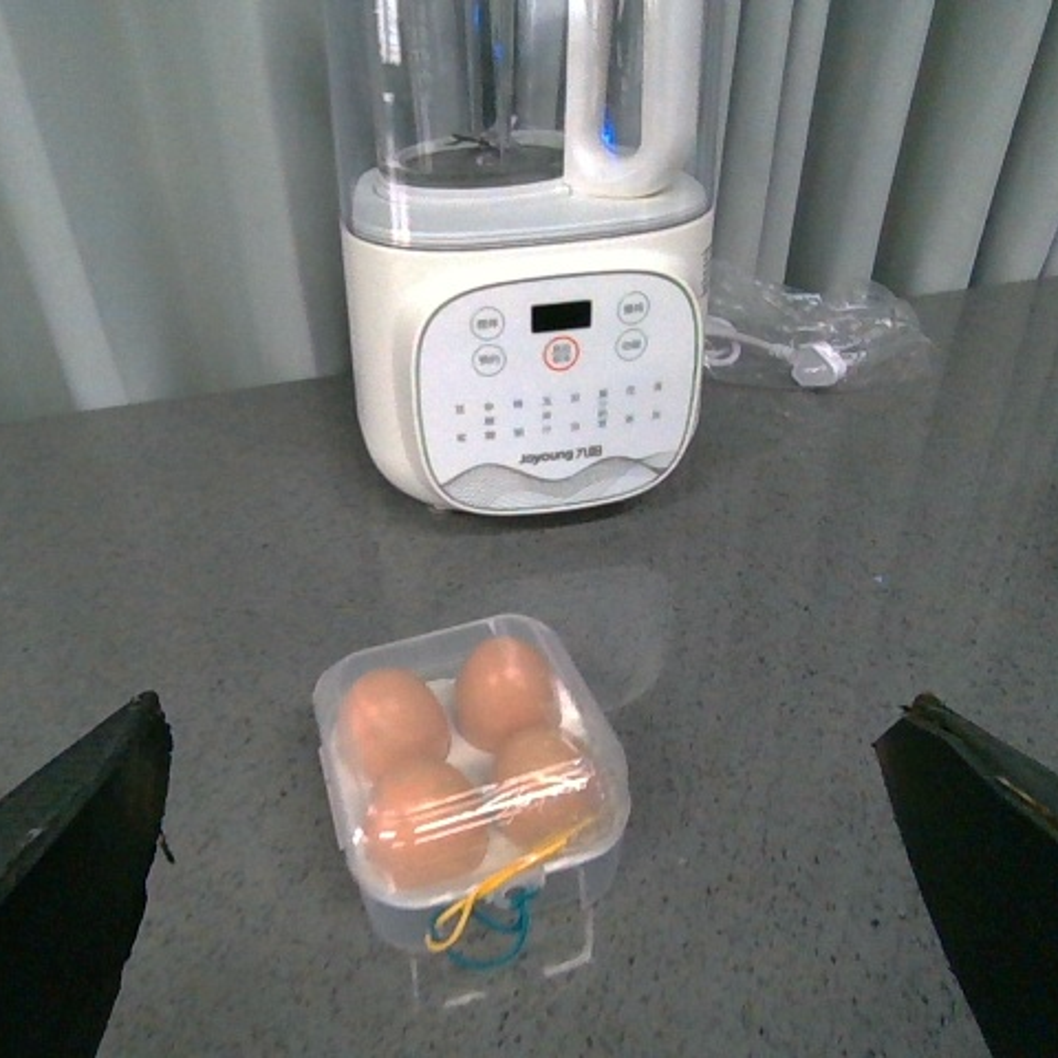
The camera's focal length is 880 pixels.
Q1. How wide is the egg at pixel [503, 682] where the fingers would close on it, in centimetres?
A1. My estimate is 3.7cm.

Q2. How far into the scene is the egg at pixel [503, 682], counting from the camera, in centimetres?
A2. About 32.8cm from the camera.

